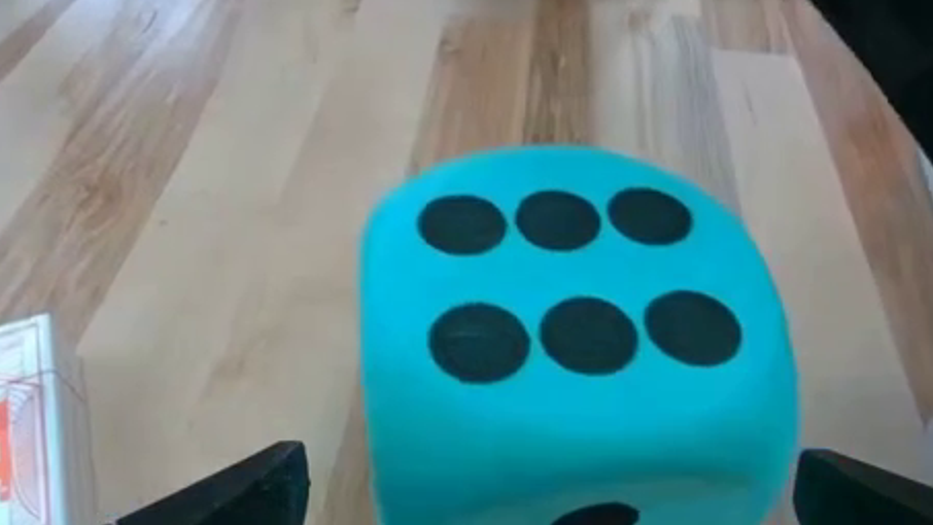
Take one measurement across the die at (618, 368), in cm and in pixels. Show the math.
True size ~ 7.5 cm
Opposite edges: (363, 395), (791, 350)
Size in the image = sqrt((791 - 363)**2 + (395 - 350)**2) = 430 px
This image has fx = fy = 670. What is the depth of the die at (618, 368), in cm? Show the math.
Depth = focal length * true size / size in the image = 670 * 7.5 / 430 = 11.7 cm
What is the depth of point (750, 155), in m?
0.28
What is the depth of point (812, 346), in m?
0.22
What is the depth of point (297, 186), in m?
0.25
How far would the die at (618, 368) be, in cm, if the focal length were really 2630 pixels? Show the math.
Depth = focal length * true size / size in the image = 2630 * 7.5 / 430 = 45.9 cm
